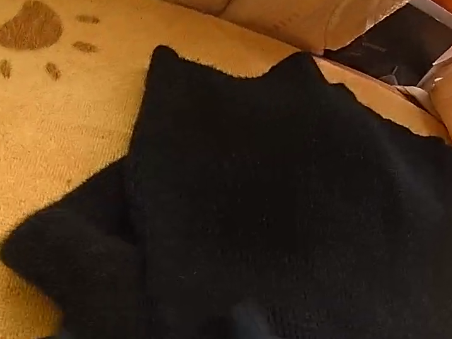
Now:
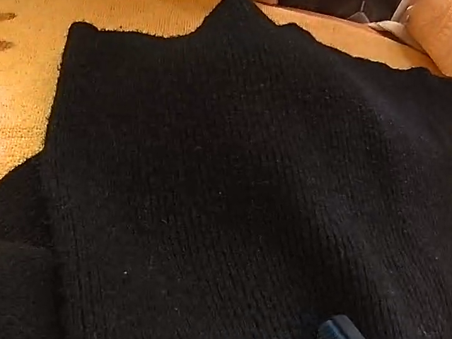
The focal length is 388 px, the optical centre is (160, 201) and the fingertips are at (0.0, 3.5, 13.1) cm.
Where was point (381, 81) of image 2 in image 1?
[403, 143]
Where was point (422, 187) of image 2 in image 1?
[422, 241]
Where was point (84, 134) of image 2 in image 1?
[163, 149]
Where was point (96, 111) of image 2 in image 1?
[173, 130]
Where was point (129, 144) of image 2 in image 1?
[199, 165]
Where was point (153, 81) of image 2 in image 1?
[221, 112]
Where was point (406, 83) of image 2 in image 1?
[422, 148]
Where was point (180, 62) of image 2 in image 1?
[245, 100]
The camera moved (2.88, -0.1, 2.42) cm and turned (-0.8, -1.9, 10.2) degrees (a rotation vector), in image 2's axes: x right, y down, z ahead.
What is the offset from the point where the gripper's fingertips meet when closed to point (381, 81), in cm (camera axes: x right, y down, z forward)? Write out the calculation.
Match in image 1: (403, 143)
Lens distortion: too large to triangulate
Estimated depth ≈ 19.5 cm
Right of the camera ≈ 13.1 cm
Down from the camera ≈ -7.1 cm
Offset = (right, down, depth) - fingertips = (13.1, -7.1, 19.5) - (0.0, 3.5, 13.1) = (13.1, -10.6, 6.4) cm
Between the fingers? no
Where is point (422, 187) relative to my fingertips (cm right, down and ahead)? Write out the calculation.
Match in image 1: (422, 241)
Lens distortion: too large to triangulate
Estimated depth ≈ 16.0 cm
Right of the camera ≈ 13.0 cm
Down from the camera ≈ -0.7 cm
Offset = (right, down, depth) - fingertips = (13.0, -0.7, 16.0) - (0.0, 3.5, 13.1) = (13.0, -4.2, 2.9) cm
Between the fingers? no
